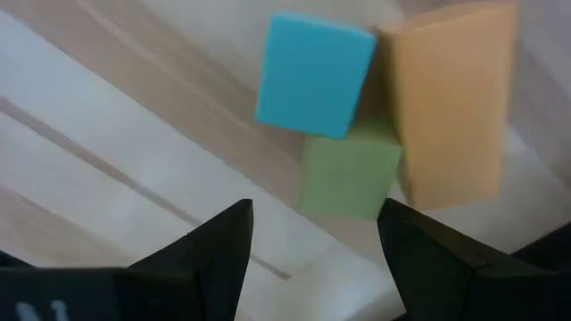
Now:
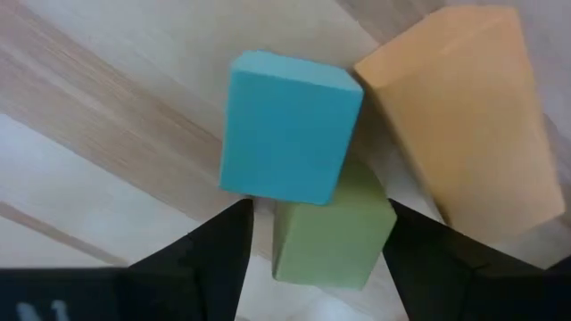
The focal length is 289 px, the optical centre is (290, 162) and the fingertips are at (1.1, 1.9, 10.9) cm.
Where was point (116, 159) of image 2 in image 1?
[173, 111]
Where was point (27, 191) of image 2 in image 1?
[101, 138]
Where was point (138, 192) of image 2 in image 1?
[192, 144]
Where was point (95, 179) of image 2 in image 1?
[155, 129]
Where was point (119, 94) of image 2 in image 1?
[181, 54]
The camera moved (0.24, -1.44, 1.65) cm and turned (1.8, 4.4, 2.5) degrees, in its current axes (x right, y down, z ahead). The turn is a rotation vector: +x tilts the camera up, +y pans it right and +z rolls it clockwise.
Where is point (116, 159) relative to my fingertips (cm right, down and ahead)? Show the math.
In image 1: (173, 111)
Lens distortion: small
Corrected for the turn = (173, 111) rotated by (-1.8, -4.4, -2.5) degrees = (145, 124)
Parallax in y = 124 − 159 = -35 px
Pixels from centre = 124 − 162 = -38 px
Depth = (focal length × move down − pixels from centre × move ahead) ÷ parallax = (289 × (-1.44) − (-38) × 1.65) ÷ (-35) = (-416.16 − (-62.7)) ÷ (-35) = -353.46 ÷ (-35) = 10.1 cm
Right of the camera = (x − centre x) × depth ÷ focal length = (116 − 290) × 10.1 ÷ 289 = -6.1 cm
Down from the camera = (y − centre y) × depth ÷ focal length = (159 − 162) × 10.1 ÷ 289 = -0.1 cm
From the fingertips = (right, down, depth) − fingertips = (-6.1, -0.1, 10.1) − (1.1, 1.9, 10.9) = (-7.2, -2.0, -0.8) cm
If I closed now, would that point be between the fingertips? no
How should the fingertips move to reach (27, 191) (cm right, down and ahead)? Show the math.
In image 1: (101, 138)
Lens distortion: small
Corrected for the turn = (101, 138) rotated by (-1.8, -4.4, -2.5) degrees = (67, 155)
Parallax in x = 67 − 27 = 40 px
Pixels from centre = 67 − 290 = -223 px
Depth = (focal length × move right − pixels from centre × move ahead) ÷ parallax = (289 × 0.24 − (-223) × 1.65) ÷ 40 = (69.36 − (-367.95)) ÷ 40 = 437.31 ÷ 40 = 10.9 cm
Right of the camera ≈ -10.1 cm
Down from the camera ≈ 1.1 cm
From the fingertips = (right, down, depth) − fingertips = (-10.1, 1.1, 10.9) − (1.1, 1.9, 10.9) = (-11.2, -0.8, 0.0) cm
If I closed now, would that point be between the fingertips? no
